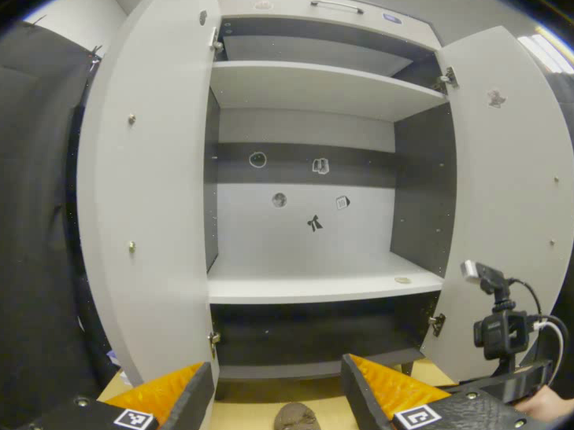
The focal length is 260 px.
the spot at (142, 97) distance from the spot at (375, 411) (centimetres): 24.8
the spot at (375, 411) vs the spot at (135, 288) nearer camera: spot at (375, 411)
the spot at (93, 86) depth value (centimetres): 9.2
